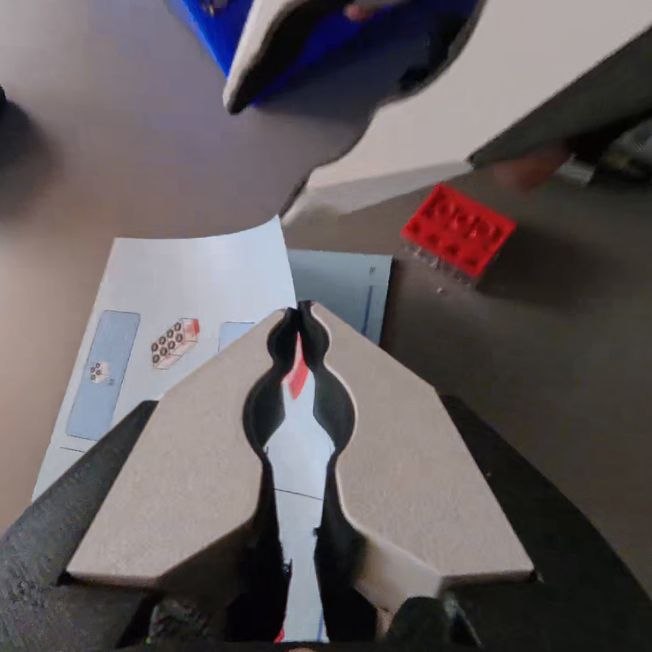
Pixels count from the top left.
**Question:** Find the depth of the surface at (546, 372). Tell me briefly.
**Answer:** Depth: 167 mm.

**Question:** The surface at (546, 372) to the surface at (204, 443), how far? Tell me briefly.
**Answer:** Just about 129 mm.

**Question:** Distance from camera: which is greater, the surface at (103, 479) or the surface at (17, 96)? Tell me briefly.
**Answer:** That's the surface at (17, 96).

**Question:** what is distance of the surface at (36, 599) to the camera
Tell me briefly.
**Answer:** About 57 mm from the camera.

